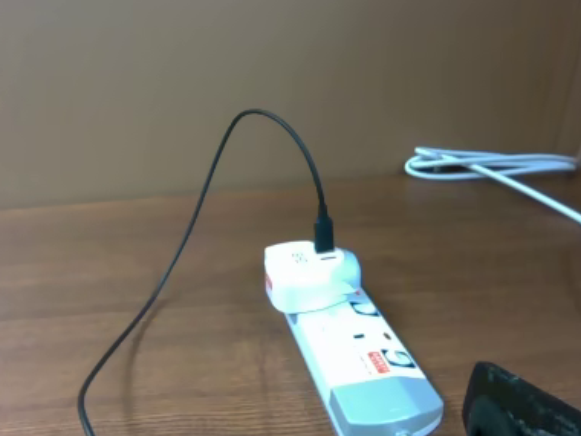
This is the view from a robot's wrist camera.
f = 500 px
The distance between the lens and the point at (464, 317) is 41.3 cm.
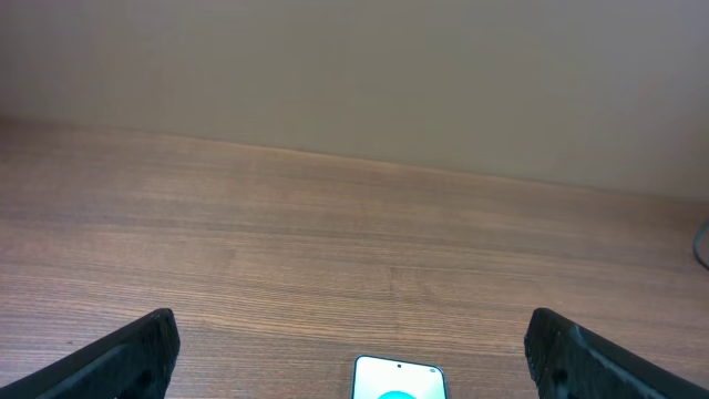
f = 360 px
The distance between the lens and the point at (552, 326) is 8.5 cm.
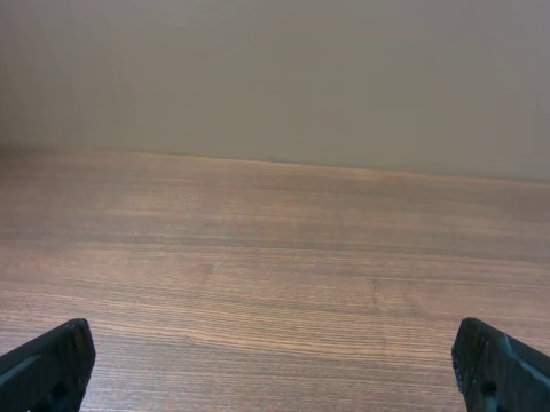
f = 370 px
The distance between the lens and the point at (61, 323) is 31.4 cm.
